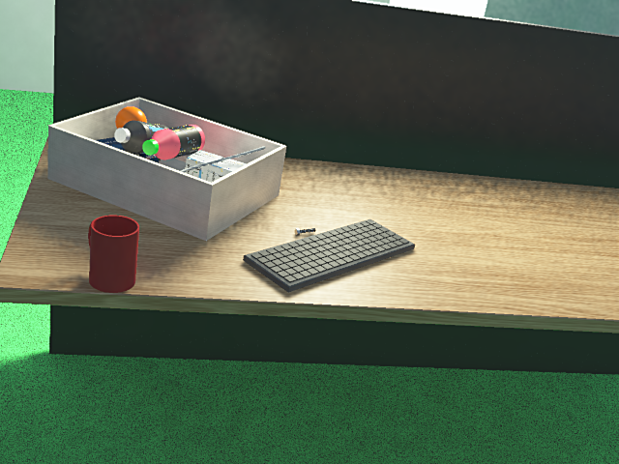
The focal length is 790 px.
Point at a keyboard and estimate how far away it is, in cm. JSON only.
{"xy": [327, 254], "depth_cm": 152.5}
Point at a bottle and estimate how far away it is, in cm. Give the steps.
Position in the image: (175, 142)
Edge pixels: (170, 127), (176, 157)
Size in the image = √((176 − 170)² + (157 − 127)²) = 31 px
Real size ≈ 6.1 cm
Depth = focal length × real size / size in the image = 790 × 6.1 / 31 = 155.5 cm
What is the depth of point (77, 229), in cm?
149.0
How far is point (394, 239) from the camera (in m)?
1.634
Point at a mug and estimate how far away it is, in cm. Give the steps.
Position in the image: (113, 253)
Edge pixels: (113, 216), (113, 292)
Size in the image = 292 − 216 = 76 px
Real size ≈ 13.0 cm
Depth = focal length × real size / size in the image = 790 × 13.0 / 76 = 135.1 cm
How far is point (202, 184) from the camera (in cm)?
148.8
